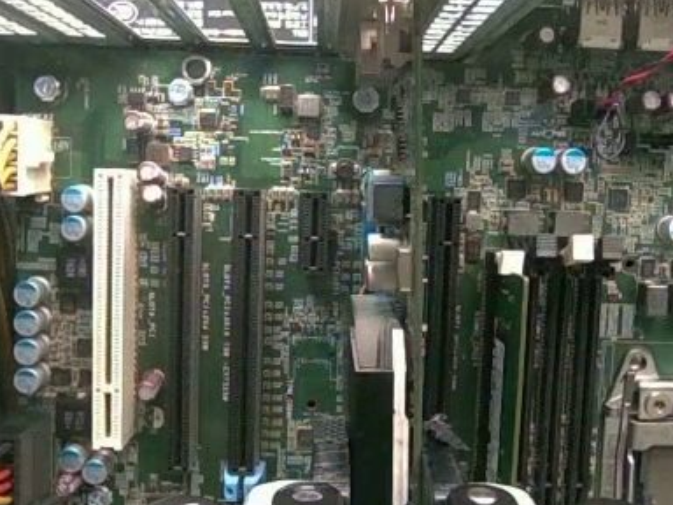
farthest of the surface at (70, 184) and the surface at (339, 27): the surface at (70, 184)
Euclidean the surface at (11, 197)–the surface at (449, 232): 0.136 m
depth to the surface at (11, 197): 0.212 m
